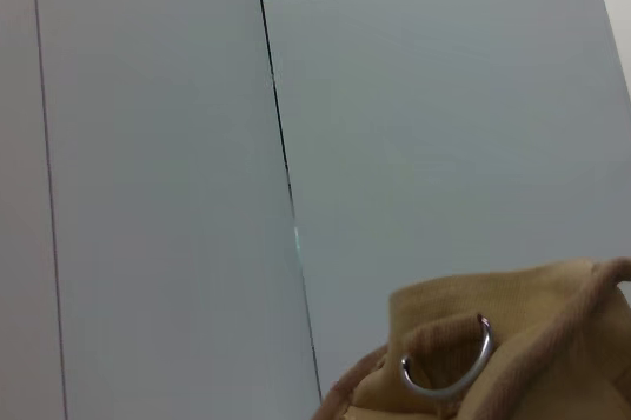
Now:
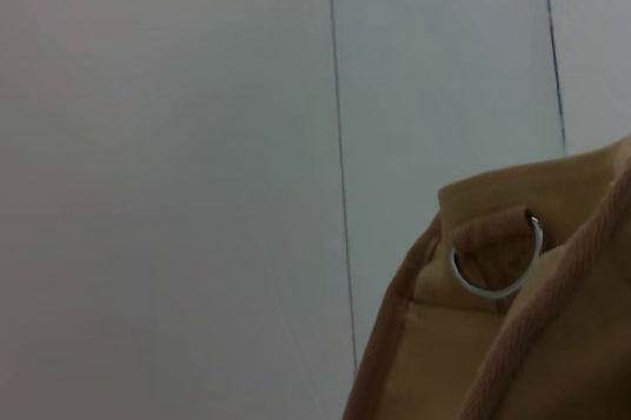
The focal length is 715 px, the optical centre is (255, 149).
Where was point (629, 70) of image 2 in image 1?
[344, 151]
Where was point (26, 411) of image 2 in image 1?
out of view
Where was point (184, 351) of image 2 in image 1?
out of view
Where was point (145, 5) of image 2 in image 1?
out of view
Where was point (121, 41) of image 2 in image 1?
out of view
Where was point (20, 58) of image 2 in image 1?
out of view
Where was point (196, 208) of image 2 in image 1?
out of view
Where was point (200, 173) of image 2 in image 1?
out of view
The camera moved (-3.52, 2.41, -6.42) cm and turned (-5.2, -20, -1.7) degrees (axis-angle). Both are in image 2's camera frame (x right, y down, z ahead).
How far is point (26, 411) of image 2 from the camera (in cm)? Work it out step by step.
In image 1: out of view, so can't triangulate
Depth by eye ≈ 45.3 cm
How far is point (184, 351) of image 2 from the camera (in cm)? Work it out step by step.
In image 1: out of view, so can't triangulate
Depth by eye ≈ 50.9 cm
